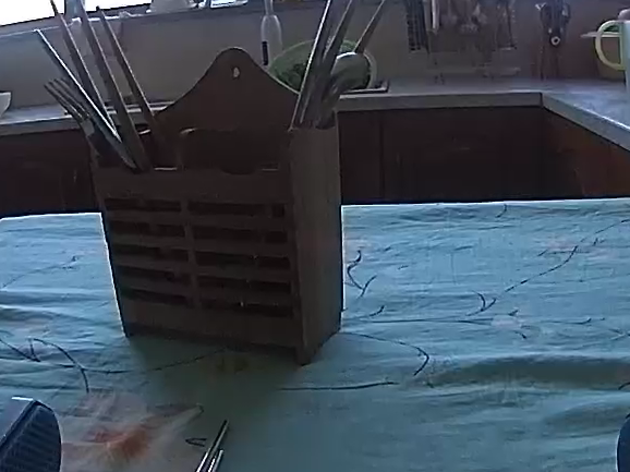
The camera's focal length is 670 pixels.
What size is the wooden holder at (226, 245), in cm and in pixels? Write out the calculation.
Physical size ≈ 18.1 cm
Edge pixels: (212, 64), (222, 341)
Size in the image = √((222 − 212)² + (341 − 64)²) = 277 px
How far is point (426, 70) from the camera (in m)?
1.784
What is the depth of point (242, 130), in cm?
43.0
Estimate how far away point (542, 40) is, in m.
1.709
